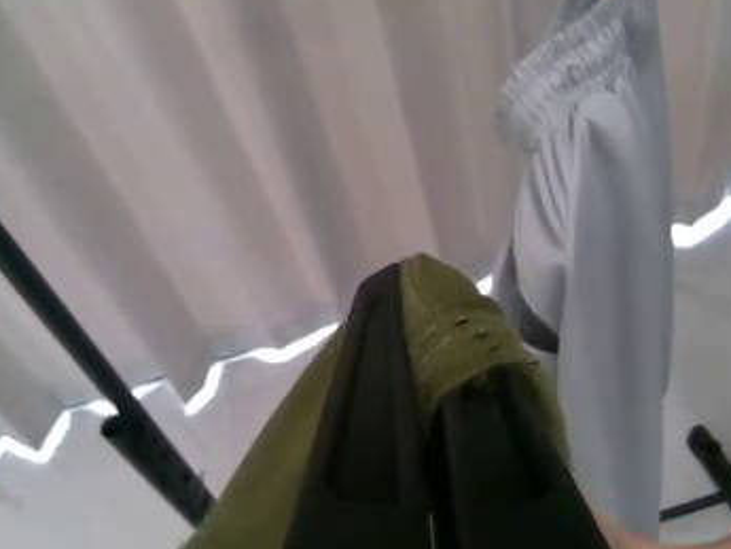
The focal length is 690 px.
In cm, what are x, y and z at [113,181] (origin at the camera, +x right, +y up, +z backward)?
(-45.9, 16.8, -124.6)

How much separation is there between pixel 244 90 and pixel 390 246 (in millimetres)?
464

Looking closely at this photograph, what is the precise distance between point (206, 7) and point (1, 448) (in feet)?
3.829

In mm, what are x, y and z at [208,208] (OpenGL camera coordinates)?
(-302, 124, -1321)

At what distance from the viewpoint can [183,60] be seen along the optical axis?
111.2cm

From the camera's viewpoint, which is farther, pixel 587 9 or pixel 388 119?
pixel 388 119

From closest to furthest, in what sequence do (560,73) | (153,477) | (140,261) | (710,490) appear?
(560,73)
(153,477)
(710,490)
(140,261)

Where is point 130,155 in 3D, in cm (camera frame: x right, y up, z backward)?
(-41.6, 20.9, -121.4)

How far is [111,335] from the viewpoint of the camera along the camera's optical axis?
1.424m

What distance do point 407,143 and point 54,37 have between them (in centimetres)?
61.7

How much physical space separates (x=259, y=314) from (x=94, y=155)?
51.5cm

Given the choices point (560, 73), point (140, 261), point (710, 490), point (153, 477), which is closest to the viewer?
point (560, 73)

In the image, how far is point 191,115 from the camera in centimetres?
118.2

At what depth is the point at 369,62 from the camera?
1.177m

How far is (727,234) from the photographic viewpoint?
5.010 ft

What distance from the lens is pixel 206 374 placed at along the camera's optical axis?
63.21 inches

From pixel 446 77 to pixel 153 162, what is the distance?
21.18 inches

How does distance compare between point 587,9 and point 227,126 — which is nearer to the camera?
point 587,9

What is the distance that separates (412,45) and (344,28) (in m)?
0.119

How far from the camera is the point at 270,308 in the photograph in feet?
5.057

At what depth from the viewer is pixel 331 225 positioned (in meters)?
1.398

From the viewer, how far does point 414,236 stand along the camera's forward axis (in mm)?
1455

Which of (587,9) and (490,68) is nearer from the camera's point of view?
(587,9)
